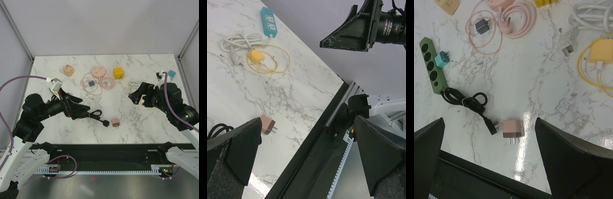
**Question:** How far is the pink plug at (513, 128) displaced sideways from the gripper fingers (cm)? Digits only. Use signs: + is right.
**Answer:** 5.6

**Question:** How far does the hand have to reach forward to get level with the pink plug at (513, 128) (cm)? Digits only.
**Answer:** 12.2

